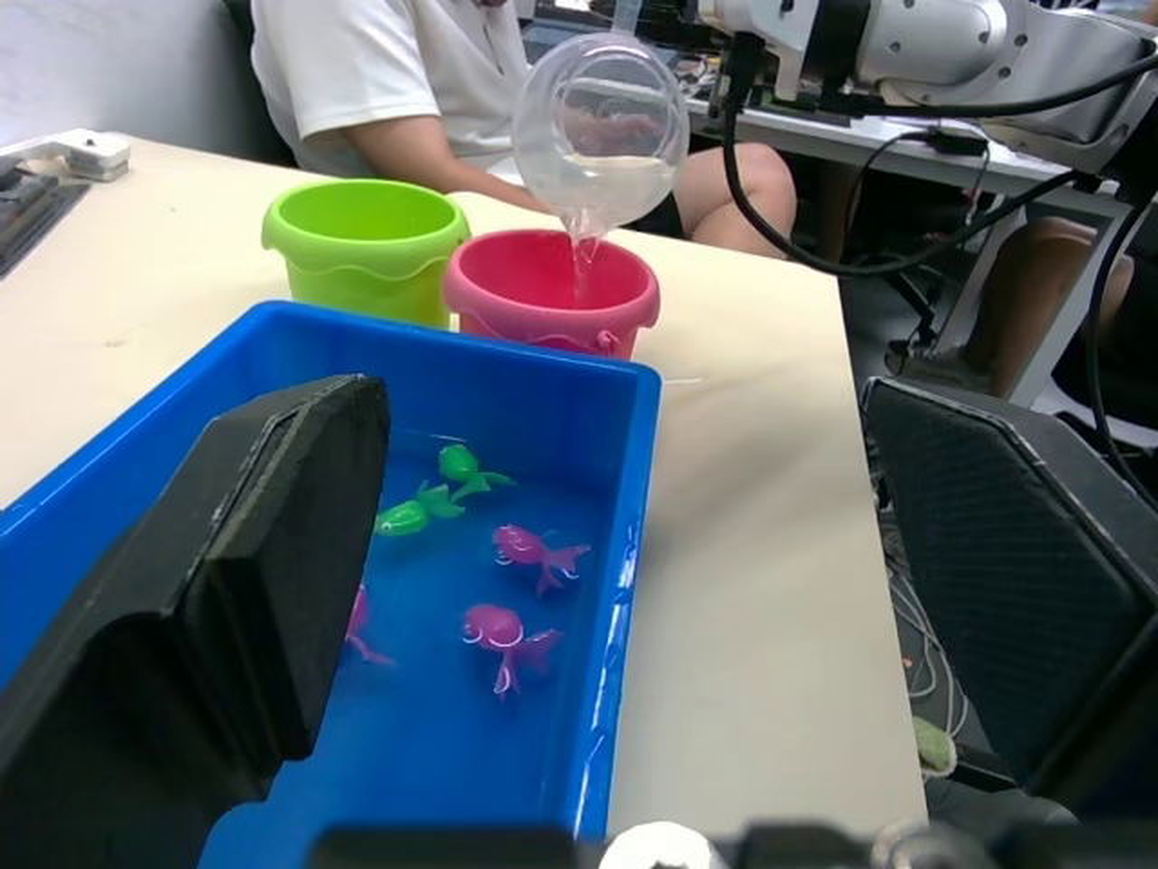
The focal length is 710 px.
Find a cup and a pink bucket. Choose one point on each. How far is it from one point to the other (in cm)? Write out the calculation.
Cup: at (601, 120), depth ≈ 33.4 cm
Pink bucket: at (552, 290), depth ≈ 41.2 cm
Gap across the image ≈ 7.0 cm
Depth gap = 41.2 - 33.4 = 7.8 cm
Total distance = √(gap across the image² + depth gap²) = √(7.0² + 7.8²) = 10.5 cm
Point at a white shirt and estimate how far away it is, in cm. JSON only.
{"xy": [417, 71], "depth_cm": 80.2}
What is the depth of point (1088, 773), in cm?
6.2
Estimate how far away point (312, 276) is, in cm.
37.1
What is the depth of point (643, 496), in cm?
24.0
